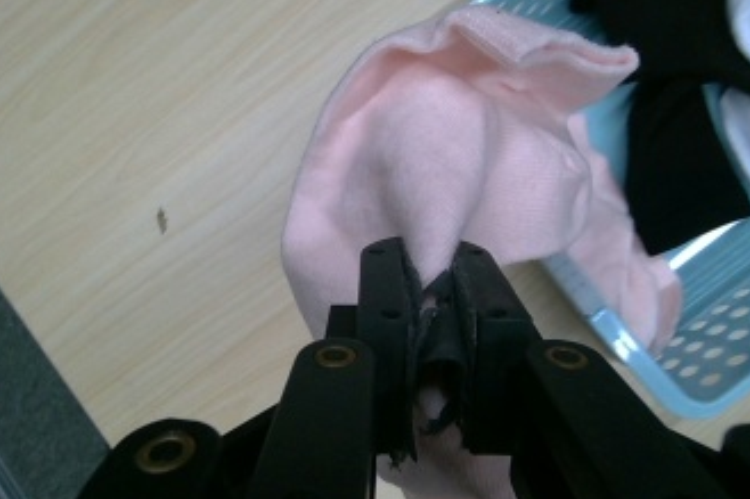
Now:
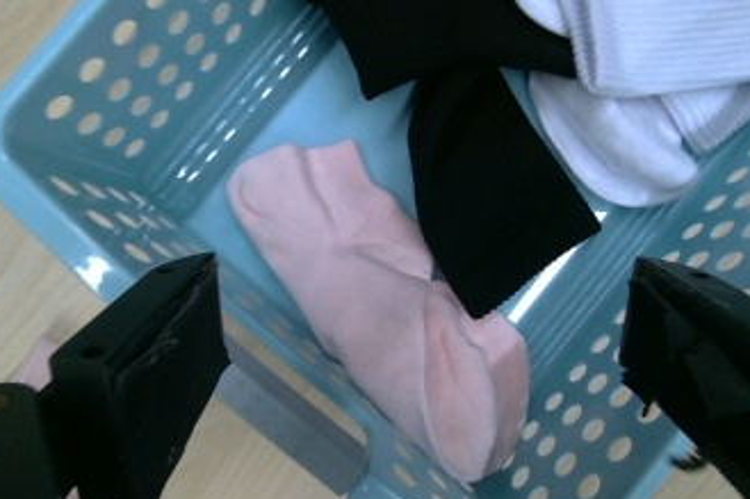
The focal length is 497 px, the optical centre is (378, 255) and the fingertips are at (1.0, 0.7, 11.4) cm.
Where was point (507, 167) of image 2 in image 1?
[693, 156]
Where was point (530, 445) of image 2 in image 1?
[677, 349]
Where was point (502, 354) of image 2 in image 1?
[666, 285]
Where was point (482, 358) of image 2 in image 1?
[652, 282]
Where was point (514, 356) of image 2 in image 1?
[672, 289]
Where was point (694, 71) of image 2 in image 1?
out of view
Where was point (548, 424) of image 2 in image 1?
[693, 337]
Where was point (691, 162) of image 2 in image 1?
out of view
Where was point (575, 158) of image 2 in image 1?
[745, 160]
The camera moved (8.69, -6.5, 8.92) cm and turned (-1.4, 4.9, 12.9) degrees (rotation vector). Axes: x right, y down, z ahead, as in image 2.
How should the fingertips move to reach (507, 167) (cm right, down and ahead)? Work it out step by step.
Same point in image 1: (693, 156)
Lens distortion: small
Without the rotation = (693, 156) rotated by (1.4, -4.9, -12.9) degrees = (609, 88)
Shift in x = 609 − 507 = 102 px
Pixels from centre = 609 − 378 = 231 px
Depth = (focal length × move right − pixels from centre × move ahead) ÷ shift = (497 × 8.69 − 231 × 8.92) ÷ 102 = (4318.93 − 2060.52) ÷ 102 = 2258.41 ÷ 102 = 22.1 cm
Right of the camera = (x − centre x) × depth ÷ focal length = (507 − 378) × 22.1 ÷ 497 = 5.7 cm
Down from the camera = (y − centre y) × depth ÷ focal length = (167 − 255) × 22.1 ÷ 497 = -3.9 cm
From the fingertips = (right, down, depth) − fingertips = (5.7, -3.9, 22.1) − (1.0, 0.7, 11.4) = (4.7, -4.6, 10.7) cm
Is that point where the fingertips would close? no
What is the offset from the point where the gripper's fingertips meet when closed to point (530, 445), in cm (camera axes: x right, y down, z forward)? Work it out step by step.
Same point in image 1: (677, 349)
Lens distortion: small
Without the rotation = (677, 349) rotated by (1.4, -4.9, -12.9) degrees = (633, 272)
Shift in y = 272 − 445 = -173 px
Pixels from centre = 272 − 255 = 17 px
Depth = (focal length × move down − pixels from centre × move ahead) ÷ shift = (497 × (-6.5) − 17 × 8.92) ÷ (-173) = (-3230.5 − 151.64) ÷ (-173) = -3382.14 ÷ (-173) = 19.5 cm
Right of the camera = (x − centre x) × depth ÷ focal length = (530 − 378) × 19.5 ÷ 497 = 6.0 cm
Down from the camera = (y − centre y) × depth ÷ focal length = (445 − 255) × 19.5 ÷ 497 = 7.5 cm
From the fingertips = (right, down, depth) − fingertips = (6.0, 7.5, 19.5) − (1.0, 0.7, 11.4) = (5.0, 6.8, 8.1) cm
Is that point where the fingertips would close? no
